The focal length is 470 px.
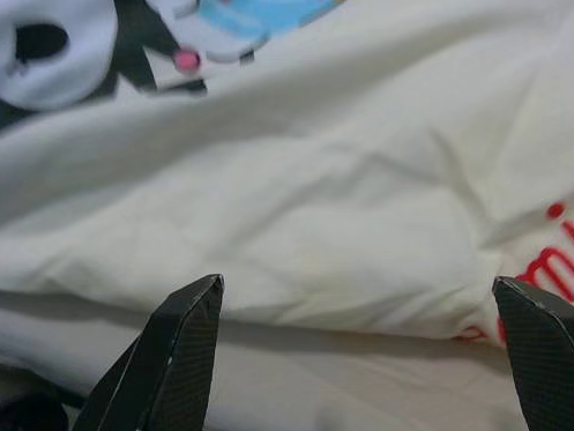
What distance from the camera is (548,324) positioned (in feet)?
0.28

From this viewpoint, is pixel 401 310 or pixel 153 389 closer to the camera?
pixel 153 389

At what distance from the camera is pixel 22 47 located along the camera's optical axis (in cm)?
21.7

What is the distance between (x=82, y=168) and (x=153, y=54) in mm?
57

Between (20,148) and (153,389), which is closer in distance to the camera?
(153,389)

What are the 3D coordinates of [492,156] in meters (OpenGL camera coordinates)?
(0.082, 0.023, -0.187)

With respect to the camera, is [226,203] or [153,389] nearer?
[153,389]

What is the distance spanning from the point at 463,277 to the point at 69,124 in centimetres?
17.1

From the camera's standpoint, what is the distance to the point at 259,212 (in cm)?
19.5

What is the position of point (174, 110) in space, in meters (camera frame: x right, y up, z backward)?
(-0.046, 0.043, -0.205)

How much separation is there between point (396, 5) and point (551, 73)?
74mm

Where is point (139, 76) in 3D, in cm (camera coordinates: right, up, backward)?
(-6.3, 5.9, -21.2)

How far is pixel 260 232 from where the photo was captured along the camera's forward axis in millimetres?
193

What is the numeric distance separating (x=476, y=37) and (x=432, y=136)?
52 mm

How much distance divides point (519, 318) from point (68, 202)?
177mm

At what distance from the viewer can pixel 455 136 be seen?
19.1cm

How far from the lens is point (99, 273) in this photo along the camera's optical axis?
0.20 m

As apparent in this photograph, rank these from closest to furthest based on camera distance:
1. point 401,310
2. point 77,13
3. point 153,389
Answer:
point 153,389 < point 401,310 < point 77,13

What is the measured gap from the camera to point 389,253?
18.5 cm

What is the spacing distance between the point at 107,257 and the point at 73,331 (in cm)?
4.6

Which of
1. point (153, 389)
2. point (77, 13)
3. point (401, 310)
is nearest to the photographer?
point (153, 389)

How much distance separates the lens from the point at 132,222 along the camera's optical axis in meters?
0.20

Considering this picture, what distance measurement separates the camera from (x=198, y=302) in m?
0.10
